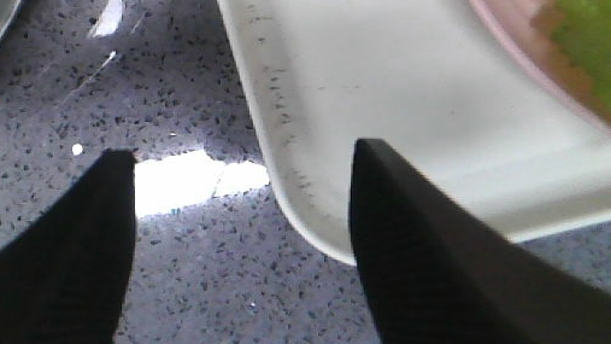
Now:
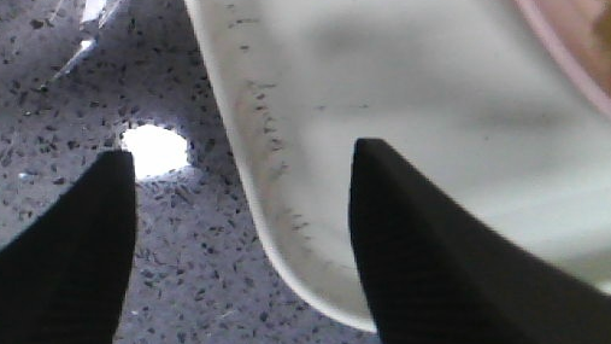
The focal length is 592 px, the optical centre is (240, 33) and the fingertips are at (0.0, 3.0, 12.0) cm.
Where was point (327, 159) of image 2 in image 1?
[327, 131]
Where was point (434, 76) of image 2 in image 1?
[410, 62]
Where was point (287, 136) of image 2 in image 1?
[294, 111]
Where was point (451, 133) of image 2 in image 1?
[424, 108]
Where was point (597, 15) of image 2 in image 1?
[532, 12]
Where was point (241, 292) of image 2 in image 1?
[255, 245]
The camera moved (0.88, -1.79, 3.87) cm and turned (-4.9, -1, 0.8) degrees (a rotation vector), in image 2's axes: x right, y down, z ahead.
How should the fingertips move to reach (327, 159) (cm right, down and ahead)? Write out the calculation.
In image 1: (327, 131)
Lens distortion: small
Without the rotation = (327, 131) rotated by (4.9, 1, -0.8) degrees = (338, 79)
Disparity in y = 79 − 159 = -80 px
Pixels from centre = 79 − 33 = 46 px
Depth = (focal length × move down − pixels from centre × move ahead) ÷ disparity = (592 × (-1.79) − 46 × 3.87) ÷ (-80) = (-1059.68 − 178.02) ÷ (-80) = -1237.7 ÷ (-80) = 15.5 cm
Right of the camera = (x − centre x) × depth ÷ focal length = (327 − 240) × 15.5 ÷ 592 = 2.3 cm
Down from the camera = (y − centre y) × depth ÷ focal length = (159 − 33) × 15.5 ÷ 592 = 3.3 cm
From the fingertips = (right, down, depth) − fingertips = (2.3, 3.3, 15.5) − (0.0, 3.0, 12.0) = (2.3, 0.3, 3.5) cm
Between the fingers? no
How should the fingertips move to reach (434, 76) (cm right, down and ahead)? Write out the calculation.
In image 1: (410, 62)
Lens distortion: small
Without the rotation = (410, 62) rotated by (4.9, 1, -0.8) degrees = (421, 9)
Disparity in y = 9 − 76 = -67 px
Pixels from centre = 9 − 33 = -24 px
Depth = (focal length × move down − pixels from centre × move ahead) ÷ disparity = (592 × (-1.79) − (-24) × 3.87) ÷ (-67) = (-1059.68 − (-92.88)) ÷ (-67) = -966.8 ÷ (-67) = 14.4 cm
Right of the camera = (x − centre x) × depth ÷ focal length = (434 − 240) × 14.4 ÷ 592 = 4.7 cm
Down from the camera = (y − centre y) × depth ÷ focal length = (76 − 33) × 14.4 ÷ 592 = 1.0 cm
From the fingertips = (right, down, depth) − fingertips = (4.7, 1.0, 14.4) − (0.0, 3.0, 12.0) = (4.7, -2.0, 2.4) cm
Between the fingers? no
